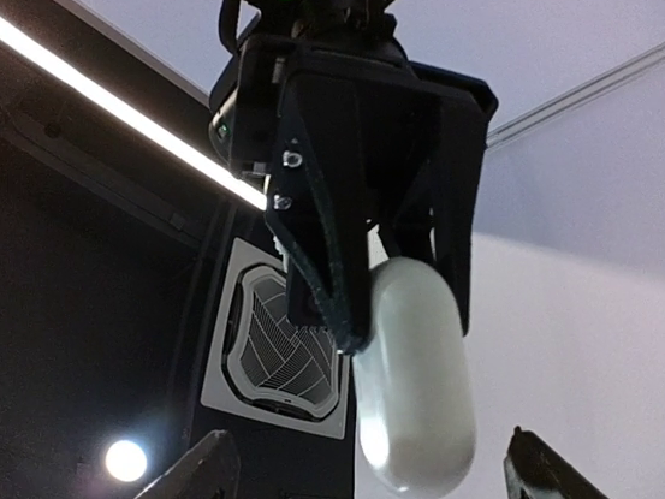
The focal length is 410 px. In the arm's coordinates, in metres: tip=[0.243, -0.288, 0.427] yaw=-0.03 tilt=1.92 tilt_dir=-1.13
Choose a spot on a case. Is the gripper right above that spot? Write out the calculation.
Case: pixel (416, 370)
Spot straight below the gripper: (396, 456)
Error right in the picture ~ -0.003 m
Error up in the picture ~ -0.019 m (as if seen from straight overhead; perspective puts the point's pixel above the landing spot)
Picture right, in the arm's axes = (cos(yaw), sin(yaw)) = (cos(-0.03), sin(-0.03)) = (1.000, -0.030)
Picture up, in the arm's axes = (-sin(yaw), cos(yaw)) = (0.030, 1.000)
Move = error right * picture right + error up * picture up = -0.003 * (1.000, -0.030) + (-0.019) * (0.030, 1.000) = (-0.004, -0.019) m
Target = tip + move = (0.243, -0.288) + (-0.004, -0.019) = (0.239, -0.307) m
Distance to move = sqrt((-0.004)**2 + (-0.019)**2) = 0.019 m
Lined up (within 0.02 m)? 0.019 < 0.02, so yes
